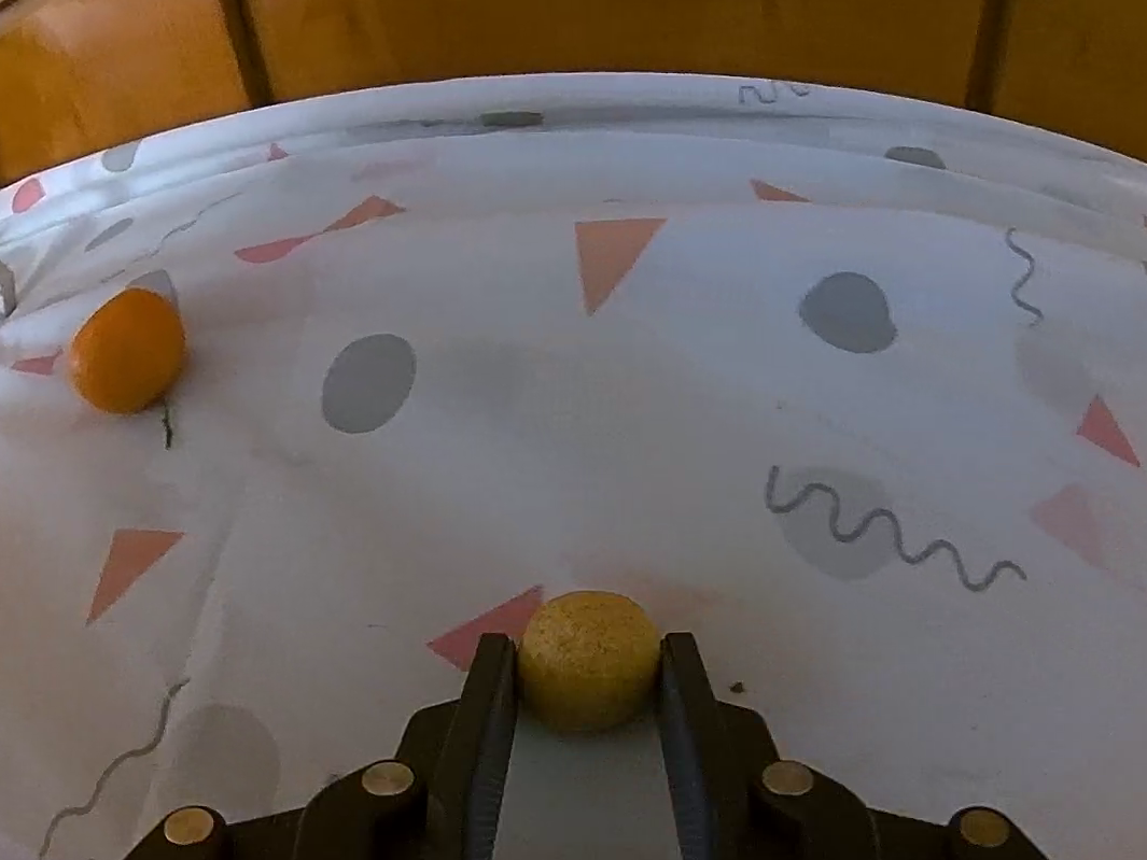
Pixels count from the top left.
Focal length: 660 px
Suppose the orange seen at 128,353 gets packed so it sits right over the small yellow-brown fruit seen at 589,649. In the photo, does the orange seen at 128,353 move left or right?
right
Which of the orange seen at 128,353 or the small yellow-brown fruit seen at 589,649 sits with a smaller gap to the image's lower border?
the small yellow-brown fruit
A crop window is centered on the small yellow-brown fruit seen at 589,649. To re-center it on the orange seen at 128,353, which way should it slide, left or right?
left
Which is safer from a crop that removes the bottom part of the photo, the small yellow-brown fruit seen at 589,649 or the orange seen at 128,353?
the orange
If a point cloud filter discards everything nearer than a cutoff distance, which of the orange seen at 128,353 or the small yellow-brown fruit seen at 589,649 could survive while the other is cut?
the orange
